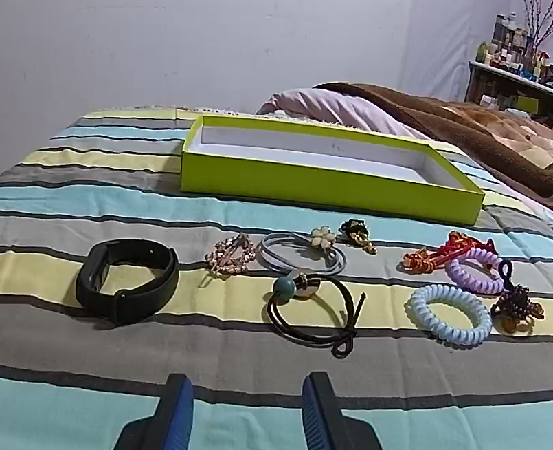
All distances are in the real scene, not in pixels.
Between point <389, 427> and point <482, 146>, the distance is 31.2 inches.
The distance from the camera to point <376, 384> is 7.3 inches.
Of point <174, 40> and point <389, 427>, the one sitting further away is point <174, 40>.
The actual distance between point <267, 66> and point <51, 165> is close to 52.8 inches.
